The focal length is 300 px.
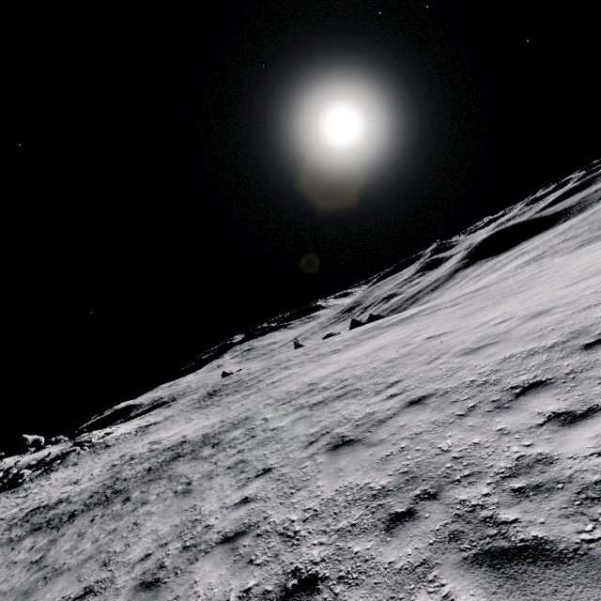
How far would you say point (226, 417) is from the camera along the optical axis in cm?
1873

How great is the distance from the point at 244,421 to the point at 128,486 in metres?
5.80

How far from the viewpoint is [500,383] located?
16.9ft

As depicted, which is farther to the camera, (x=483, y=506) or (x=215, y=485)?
(x=215, y=485)

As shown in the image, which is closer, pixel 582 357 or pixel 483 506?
pixel 483 506

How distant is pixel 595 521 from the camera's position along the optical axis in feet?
7.59

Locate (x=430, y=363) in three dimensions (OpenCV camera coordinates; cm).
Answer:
(366, 178, 845)

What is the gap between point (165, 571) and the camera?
206 inches

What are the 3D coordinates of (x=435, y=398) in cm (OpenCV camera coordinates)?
(269, 196, 600)

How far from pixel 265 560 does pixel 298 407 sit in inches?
314

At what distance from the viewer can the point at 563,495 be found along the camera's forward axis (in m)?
2.67

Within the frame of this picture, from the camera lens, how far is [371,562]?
10.3 feet

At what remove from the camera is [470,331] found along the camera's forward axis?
9.66 metres

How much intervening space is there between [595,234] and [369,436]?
88760 millimetres

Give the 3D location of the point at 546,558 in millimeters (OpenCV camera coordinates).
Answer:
(1861, 1954, 2277)

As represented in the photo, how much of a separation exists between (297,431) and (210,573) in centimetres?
472

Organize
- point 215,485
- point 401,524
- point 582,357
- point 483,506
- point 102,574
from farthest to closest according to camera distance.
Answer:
point 215,485, point 102,574, point 582,357, point 401,524, point 483,506

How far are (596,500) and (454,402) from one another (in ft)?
9.82

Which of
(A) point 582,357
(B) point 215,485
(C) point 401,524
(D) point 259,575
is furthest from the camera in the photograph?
(B) point 215,485

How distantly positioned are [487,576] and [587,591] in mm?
652

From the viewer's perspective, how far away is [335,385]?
12305 mm

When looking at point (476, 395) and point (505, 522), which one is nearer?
point (505, 522)

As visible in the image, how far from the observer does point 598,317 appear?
18.0 feet
